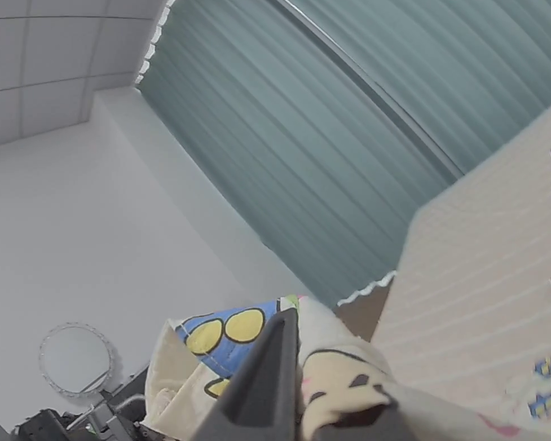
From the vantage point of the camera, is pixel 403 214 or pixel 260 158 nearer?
pixel 403 214

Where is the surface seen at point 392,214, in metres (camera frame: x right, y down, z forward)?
(0.786, -0.027, 1.892)

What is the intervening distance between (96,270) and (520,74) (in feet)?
9.985

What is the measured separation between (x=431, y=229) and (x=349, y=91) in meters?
0.990

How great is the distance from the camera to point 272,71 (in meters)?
1.839

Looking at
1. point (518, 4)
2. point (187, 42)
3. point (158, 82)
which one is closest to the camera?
point (518, 4)

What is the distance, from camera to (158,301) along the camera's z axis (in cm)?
222.2

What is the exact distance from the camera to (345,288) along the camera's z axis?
7.865 feet

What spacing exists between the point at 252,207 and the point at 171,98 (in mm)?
1258

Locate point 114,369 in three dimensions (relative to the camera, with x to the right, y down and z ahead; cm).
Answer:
(-109.5, 105.6, 182.2)

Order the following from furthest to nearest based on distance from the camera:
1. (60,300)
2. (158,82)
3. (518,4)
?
1. (158,82)
2. (60,300)
3. (518,4)

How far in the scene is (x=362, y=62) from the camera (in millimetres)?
1503

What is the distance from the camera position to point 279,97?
191.2 cm

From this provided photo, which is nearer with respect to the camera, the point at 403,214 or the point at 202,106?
the point at 403,214

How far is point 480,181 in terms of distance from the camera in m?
1.067

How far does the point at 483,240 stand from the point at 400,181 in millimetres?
1051

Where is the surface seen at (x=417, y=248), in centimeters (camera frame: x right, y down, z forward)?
(58.6, 13.1, 114.7)

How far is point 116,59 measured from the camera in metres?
2.199

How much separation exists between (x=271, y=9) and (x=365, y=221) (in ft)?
5.276

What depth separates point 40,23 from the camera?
1384mm

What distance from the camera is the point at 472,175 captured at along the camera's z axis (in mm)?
1200

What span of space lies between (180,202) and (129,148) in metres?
0.675
